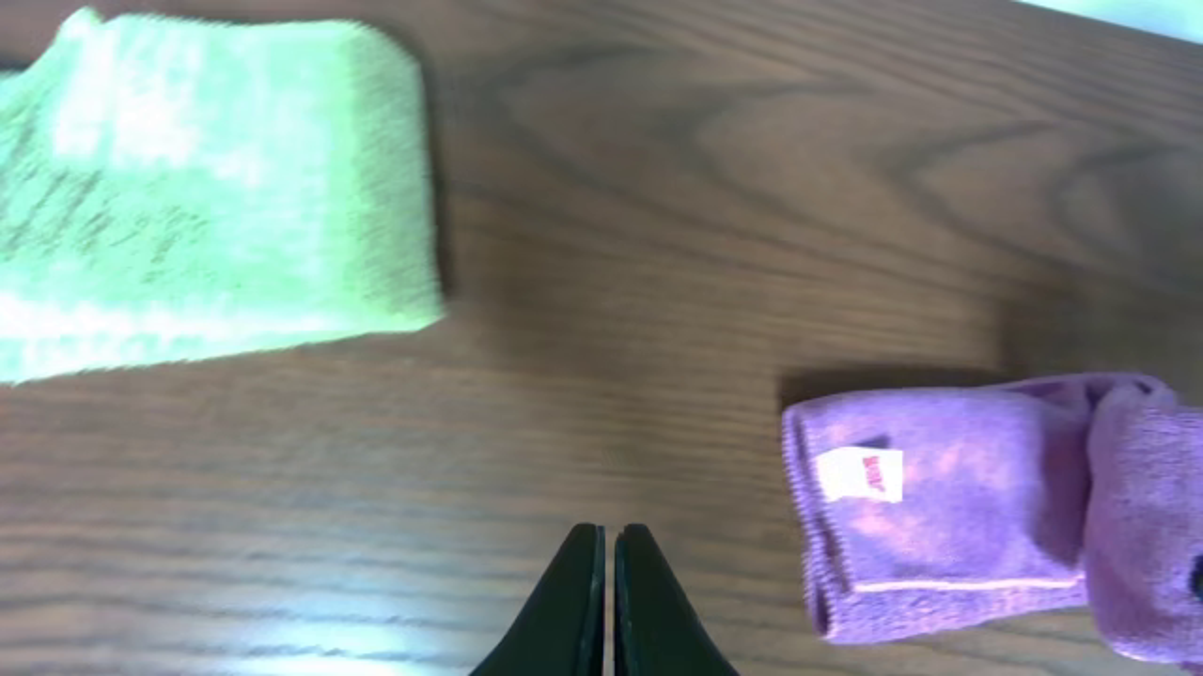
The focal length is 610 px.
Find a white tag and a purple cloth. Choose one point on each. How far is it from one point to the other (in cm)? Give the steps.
White tag: pixel (858, 470), depth ~ 25.6 cm
Purple cloth: pixel (1000, 500), depth ~ 26.4 cm
Gap across the image ~ 6.8 cm
Depth gap = 26.4 - 25.6 = 0.8 cm
Distance = sqrt(gap across the image**2 + depth gap**2) = sqrt(6.8**2 + 0.8**2) = 6.8 cm
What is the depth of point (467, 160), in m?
0.248
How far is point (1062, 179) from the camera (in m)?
0.314
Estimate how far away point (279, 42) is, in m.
0.207
